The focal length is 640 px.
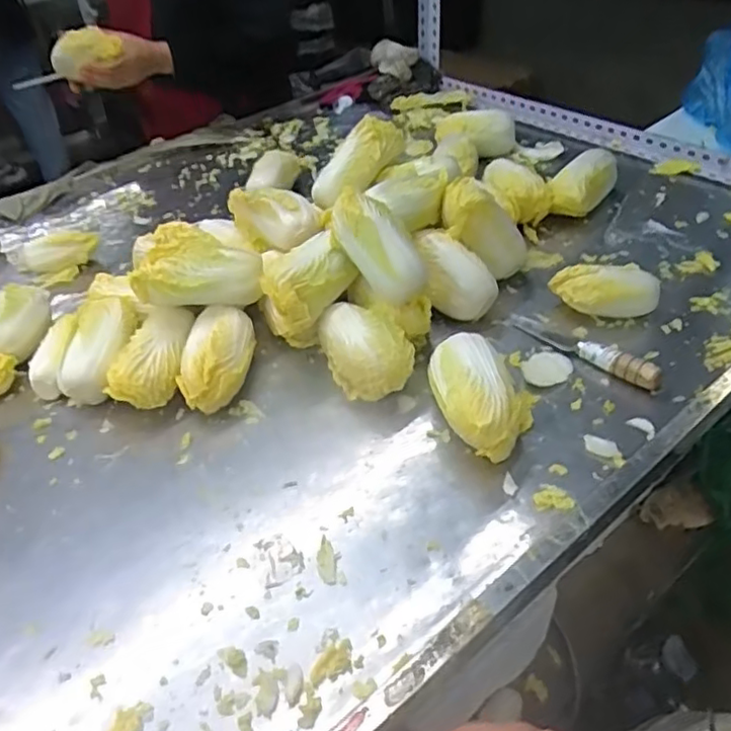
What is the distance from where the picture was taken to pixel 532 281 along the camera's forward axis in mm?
844

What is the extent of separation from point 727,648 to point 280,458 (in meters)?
1.03

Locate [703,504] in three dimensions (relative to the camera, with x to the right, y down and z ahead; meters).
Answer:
(0.613, 0.253, 1.165)

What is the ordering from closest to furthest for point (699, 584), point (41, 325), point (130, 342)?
point (130, 342) < point (41, 325) < point (699, 584)

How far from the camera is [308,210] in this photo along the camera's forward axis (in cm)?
86.7

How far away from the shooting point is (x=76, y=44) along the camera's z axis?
108.2 cm

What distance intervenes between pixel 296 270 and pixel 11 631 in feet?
1.42

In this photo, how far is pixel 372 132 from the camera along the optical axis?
0.85m

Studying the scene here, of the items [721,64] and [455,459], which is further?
[721,64]

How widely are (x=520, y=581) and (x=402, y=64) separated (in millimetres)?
1212

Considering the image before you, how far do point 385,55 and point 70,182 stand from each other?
0.69m

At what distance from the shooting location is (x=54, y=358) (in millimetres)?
754

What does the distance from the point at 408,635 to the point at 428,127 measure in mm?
993

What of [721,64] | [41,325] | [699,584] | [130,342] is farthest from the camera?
[699,584]

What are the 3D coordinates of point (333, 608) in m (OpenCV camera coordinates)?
(-0.026, 0.199, 0.524)

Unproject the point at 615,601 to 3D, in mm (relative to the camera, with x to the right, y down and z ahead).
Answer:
(420, 398, 1081)

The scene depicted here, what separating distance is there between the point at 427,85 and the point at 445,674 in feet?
3.85

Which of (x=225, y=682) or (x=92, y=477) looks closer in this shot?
(x=225, y=682)

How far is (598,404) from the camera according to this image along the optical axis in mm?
666

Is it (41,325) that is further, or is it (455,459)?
(41,325)

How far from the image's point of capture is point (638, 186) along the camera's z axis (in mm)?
975

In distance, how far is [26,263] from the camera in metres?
0.96

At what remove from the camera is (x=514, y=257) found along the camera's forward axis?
794mm
